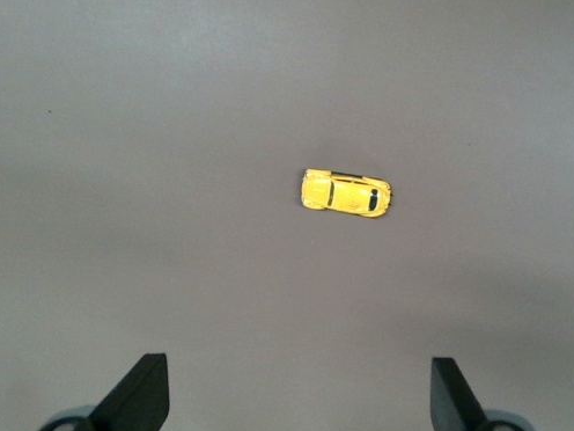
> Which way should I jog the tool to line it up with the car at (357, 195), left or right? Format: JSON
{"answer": "right"}
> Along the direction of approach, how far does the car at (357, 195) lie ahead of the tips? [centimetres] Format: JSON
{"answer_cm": 36}
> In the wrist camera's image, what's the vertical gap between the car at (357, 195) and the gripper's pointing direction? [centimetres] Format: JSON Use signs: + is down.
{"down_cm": -3}
